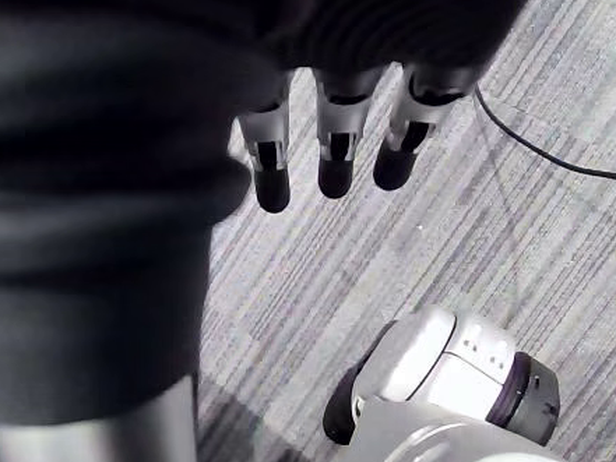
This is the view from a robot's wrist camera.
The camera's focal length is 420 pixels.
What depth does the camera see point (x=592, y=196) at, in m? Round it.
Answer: Approx. 0.54 meters.
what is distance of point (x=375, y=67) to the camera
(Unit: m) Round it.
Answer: Approx. 0.09 meters.
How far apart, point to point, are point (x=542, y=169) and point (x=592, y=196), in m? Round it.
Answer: Approx. 0.06 meters.
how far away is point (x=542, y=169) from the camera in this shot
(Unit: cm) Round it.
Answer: Approx. 55 centimeters.
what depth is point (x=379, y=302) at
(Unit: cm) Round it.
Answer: Approx. 57 centimeters.
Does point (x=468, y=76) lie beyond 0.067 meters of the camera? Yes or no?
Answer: Yes.
